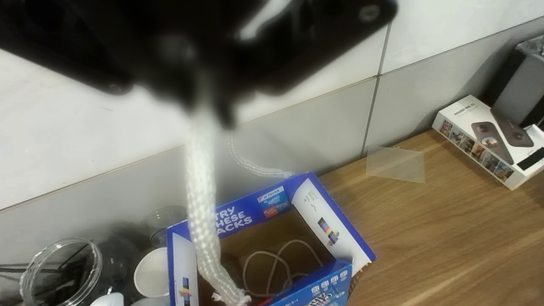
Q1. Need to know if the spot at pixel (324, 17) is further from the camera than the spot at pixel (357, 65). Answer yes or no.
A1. no

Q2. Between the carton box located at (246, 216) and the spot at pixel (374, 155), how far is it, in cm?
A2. approximately 42.1cm

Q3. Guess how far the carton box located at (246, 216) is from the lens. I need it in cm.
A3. approximately 50.6cm

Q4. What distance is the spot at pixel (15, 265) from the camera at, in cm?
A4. approximately 60.9cm

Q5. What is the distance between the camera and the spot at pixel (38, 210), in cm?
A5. approximately 53.1cm

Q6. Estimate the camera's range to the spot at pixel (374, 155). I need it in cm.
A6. approximately 78.4cm

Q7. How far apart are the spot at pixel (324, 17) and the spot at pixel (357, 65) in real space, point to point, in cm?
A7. approximately 52.6cm

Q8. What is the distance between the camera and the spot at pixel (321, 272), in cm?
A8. approximately 42.1cm

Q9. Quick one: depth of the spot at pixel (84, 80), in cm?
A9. approximately 11.6cm

